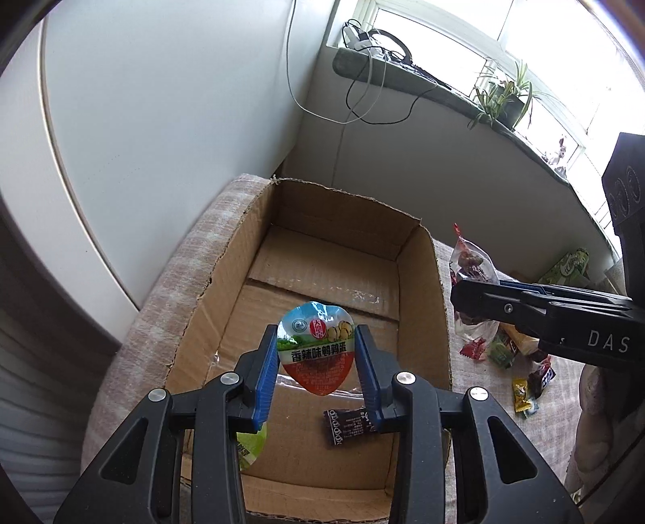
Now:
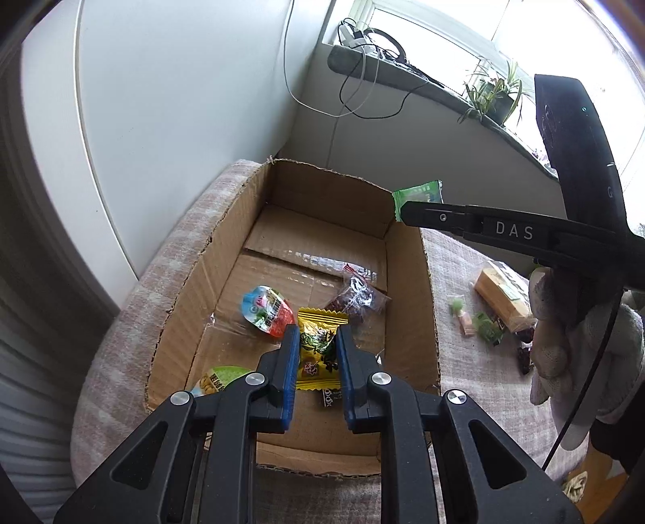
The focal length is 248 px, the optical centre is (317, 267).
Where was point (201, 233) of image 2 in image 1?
[202, 260]
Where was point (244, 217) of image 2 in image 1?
[247, 244]
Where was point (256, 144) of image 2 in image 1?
[259, 155]
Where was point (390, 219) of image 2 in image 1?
[404, 240]
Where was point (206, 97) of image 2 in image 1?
[202, 111]
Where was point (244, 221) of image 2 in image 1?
[248, 248]
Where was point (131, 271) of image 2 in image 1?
[130, 304]
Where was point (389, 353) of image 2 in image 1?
hidden
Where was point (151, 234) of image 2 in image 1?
[149, 263]
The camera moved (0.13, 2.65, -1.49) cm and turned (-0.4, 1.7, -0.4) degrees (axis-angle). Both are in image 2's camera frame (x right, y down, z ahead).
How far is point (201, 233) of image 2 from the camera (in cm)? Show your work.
In image 1: (202, 260)
Lens distortion: too large to triangulate
Estimated depth ≈ 23.7 cm
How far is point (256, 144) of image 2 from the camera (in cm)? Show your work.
In image 1: (259, 155)
Lens distortion: too large to triangulate
Estimated depth ≈ 42.4 cm
